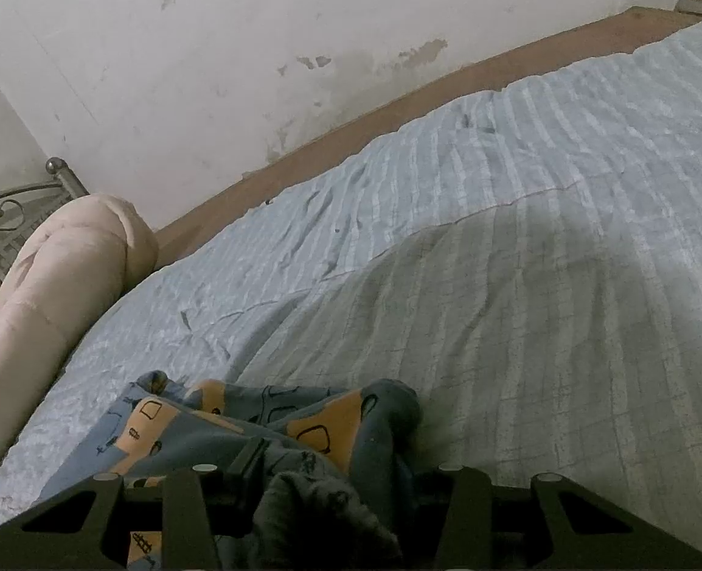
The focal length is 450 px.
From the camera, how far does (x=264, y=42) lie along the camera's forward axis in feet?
4.08

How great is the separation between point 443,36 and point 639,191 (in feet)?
3.72

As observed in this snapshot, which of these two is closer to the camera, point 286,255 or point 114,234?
point 286,255

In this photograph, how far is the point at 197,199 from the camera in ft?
5.42

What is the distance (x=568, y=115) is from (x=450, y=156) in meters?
0.10

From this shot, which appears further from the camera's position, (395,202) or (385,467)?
(395,202)

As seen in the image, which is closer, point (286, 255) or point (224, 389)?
point (224, 389)

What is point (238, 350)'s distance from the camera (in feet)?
0.99

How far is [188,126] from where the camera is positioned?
4.830 ft

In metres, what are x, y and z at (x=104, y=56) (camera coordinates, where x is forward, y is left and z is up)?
(1.354, 0.884, 0.883)

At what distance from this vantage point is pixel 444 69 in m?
1.18

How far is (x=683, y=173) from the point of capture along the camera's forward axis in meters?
0.19

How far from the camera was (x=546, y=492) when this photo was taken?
0.08 m

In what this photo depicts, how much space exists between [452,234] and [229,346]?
173 mm

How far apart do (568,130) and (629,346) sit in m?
0.22

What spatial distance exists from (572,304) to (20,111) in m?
2.27

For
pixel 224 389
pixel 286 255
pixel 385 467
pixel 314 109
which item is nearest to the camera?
pixel 385 467

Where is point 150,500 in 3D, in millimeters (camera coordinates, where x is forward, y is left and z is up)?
(78, 41, -43)

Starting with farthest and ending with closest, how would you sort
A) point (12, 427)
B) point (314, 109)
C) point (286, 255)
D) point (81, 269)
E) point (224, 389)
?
point (314, 109) → point (81, 269) → point (12, 427) → point (286, 255) → point (224, 389)

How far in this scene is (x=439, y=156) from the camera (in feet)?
1.21

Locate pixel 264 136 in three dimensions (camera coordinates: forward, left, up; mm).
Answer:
(1440, 278, 501)

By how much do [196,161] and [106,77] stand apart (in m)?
0.51

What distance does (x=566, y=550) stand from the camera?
0.190 feet
